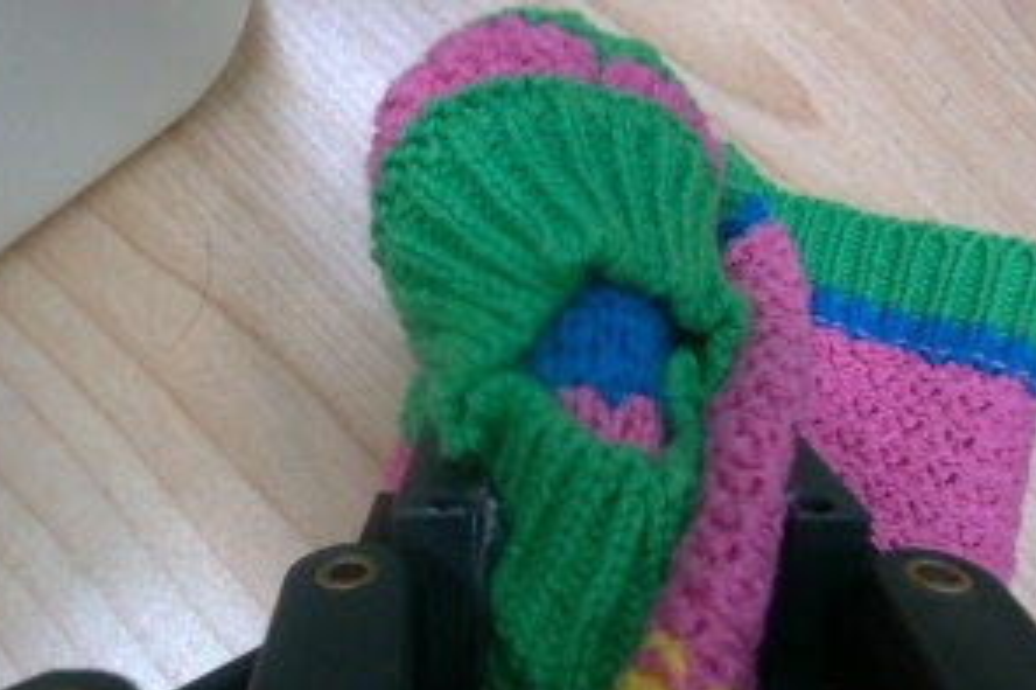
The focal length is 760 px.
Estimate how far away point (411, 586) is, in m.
0.072
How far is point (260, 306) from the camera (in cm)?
11.5
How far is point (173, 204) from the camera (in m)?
0.116
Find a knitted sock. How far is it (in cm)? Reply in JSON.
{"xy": [586, 253], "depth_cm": 8.1}
